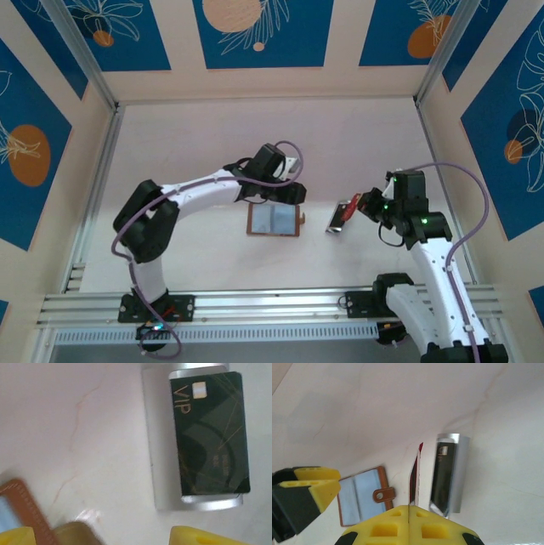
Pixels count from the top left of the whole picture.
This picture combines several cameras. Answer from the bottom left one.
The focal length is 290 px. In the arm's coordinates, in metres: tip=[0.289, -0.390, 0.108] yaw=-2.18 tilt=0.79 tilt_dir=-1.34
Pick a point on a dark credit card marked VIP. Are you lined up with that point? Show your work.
Dark credit card marked VIP: pixel (209, 435)
Spot straight below the gripper: (19, 509)
Error right in the picture ≈ 0.124 m
Error up in the picture ≈ 0.044 m
Picture right, in the arm's axes = (cos(yaw), sin(yaw)) = (cos(-2.18), sin(-2.18)) = (-0.572, -0.820)
Picture up, in the arm's axes = (-sin(yaw), cos(yaw)) = (0.820, -0.572)
Move = error right * picture right + error up * picture up = 0.124 * (-0.572, -0.820) + 0.044 * (0.820, -0.572) = (-0.035, -0.127) m
New position = tip + move = (0.289, -0.390) + (-0.035, -0.127) = (0.254, -0.517) m
Length of the move = sqrt((-0.035)^2 + (-0.127)^2) = 0.132 m
Lined up (within 0.02 m)? 0.132 >= 0.02, so no
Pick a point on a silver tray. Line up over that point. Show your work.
Silver tray: pixel (161, 481)
Spot straight below the gripper: (19, 509)
Error right in the picture ≈ 0.108 m
Error up in the picture ≈ 0.012 m
Picture right, in the arm's axes = (cos(yaw), sin(yaw)) = (cos(-2.18), sin(-2.18)) = (-0.572, -0.820)
Picture up, in the arm's axes = (-sin(yaw), cos(yaw)) = (0.820, -0.572)
Move = error right * picture right + error up * picture up = 0.108 * (-0.572, -0.820) + 0.012 * (0.820, -0.572) = (-0.052, -0.095) m
New position = tip + move = (0.289, -0.390) + (-0.052, -0.095) = (0.237, -0.485) m
Length of the move = sqrt((-0.052)^2 + (-0.095)^2) = 0.108 m
Lined up already (within 0.02 m)? 0.108 >= 0.02, so no
